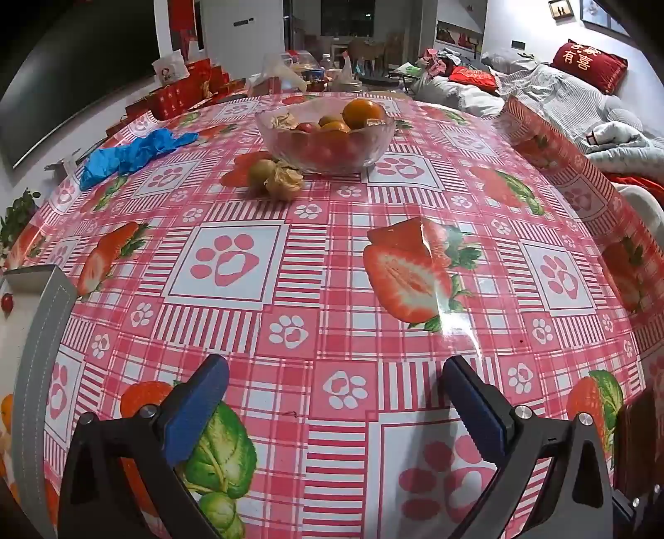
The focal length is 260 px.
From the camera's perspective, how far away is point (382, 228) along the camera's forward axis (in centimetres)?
16.9

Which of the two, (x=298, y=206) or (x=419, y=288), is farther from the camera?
(x=298, y=206)

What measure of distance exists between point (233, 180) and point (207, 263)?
102mm

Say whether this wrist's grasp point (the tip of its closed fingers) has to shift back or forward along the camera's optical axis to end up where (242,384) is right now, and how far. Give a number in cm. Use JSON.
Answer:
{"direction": "back", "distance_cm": 2.3}

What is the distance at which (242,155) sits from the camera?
0.793 ft

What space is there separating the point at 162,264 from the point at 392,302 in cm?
15.5

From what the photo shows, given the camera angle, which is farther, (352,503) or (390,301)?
(390,301)

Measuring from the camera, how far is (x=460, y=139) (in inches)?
11.45

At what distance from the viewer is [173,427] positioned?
0.06 metres

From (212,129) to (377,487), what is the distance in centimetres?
45.4

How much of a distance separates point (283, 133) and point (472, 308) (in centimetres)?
17.9

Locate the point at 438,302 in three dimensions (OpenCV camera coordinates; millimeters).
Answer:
(58, 10, 134)

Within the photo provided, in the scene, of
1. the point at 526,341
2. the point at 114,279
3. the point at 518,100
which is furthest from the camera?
the point at 518,100

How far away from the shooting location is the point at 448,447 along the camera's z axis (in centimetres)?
8.9

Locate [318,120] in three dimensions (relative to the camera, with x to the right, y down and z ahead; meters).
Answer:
(-0.017, -0.176, 0.236)

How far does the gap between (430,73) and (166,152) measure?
2.42 metres

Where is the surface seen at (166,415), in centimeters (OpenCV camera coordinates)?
(-5.4, 4.2, 6.1)

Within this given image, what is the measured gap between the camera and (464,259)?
154 millimetres

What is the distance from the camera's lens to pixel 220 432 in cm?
9.3

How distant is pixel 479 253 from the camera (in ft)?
0.52

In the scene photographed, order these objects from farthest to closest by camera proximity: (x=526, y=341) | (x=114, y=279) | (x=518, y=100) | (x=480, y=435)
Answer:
(x=518, y=100) > (x=114, y=279) > (x=526, y=341) > (x=480, y=435)

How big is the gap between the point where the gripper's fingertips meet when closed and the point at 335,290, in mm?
32

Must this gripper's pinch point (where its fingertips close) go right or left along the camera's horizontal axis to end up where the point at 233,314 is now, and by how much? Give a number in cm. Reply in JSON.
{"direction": "left", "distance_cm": 5.4}

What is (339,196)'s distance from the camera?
0.19 metres

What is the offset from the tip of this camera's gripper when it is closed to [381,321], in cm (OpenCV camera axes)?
(2.4, -1.5, -0.2)

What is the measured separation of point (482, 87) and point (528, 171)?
1.99 metres

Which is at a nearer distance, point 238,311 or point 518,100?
point 238,311
